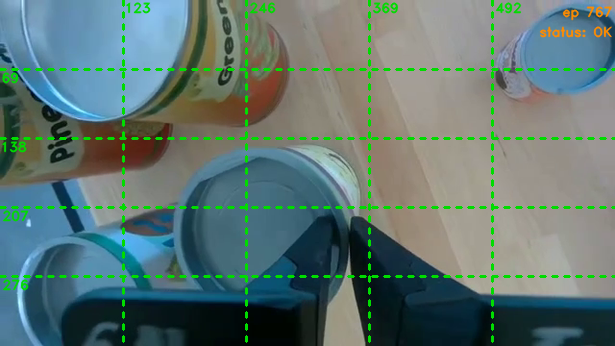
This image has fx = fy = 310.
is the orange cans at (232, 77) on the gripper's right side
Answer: No.
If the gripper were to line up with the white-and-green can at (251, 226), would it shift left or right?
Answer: Left.
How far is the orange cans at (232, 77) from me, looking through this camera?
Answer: 124 mm.
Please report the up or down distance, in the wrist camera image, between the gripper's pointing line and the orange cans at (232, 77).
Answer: Up by 50 mm.
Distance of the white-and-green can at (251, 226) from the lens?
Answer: 125 mm.
